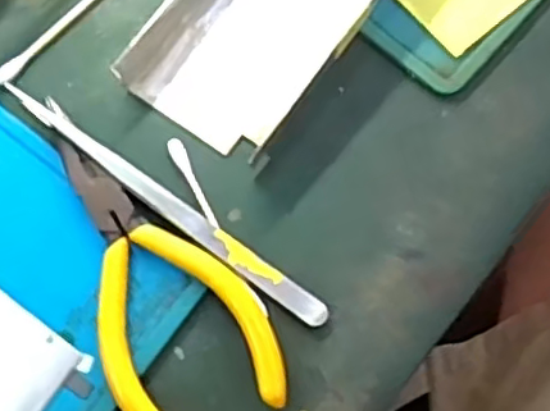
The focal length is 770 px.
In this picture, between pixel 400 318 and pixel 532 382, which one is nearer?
pixel 400 318

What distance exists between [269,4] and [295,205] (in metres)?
0.077

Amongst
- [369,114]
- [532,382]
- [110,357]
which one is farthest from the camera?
[532,382]

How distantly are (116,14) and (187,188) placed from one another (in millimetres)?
77

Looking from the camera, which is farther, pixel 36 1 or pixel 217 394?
pixel 36 1

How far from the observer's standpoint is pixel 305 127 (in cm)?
28.1

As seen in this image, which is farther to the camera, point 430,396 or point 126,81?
point 430,396

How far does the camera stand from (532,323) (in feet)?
1.791

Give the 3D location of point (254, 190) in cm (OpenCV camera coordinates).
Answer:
(-0.7, -0.6, 27.7)

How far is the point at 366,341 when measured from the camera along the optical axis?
261 mm

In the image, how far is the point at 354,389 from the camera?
0.849 feet

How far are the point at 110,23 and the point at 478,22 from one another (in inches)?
5.50

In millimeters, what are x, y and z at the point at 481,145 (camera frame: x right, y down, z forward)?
(75, -22, 277)

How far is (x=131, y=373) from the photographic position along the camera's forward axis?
0.835 ft

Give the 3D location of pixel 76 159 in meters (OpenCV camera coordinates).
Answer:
(-0.069, -0.016, 0.269)

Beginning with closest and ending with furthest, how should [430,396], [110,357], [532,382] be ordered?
[110,357] < [532,382] < [430,396]

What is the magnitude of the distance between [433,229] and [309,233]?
4.3 centimetres

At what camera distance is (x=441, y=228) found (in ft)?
0.883

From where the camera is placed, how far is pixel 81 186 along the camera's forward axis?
26.7 cm

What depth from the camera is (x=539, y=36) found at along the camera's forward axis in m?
0.281

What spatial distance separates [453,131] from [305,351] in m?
0.094

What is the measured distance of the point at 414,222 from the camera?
0.269 m
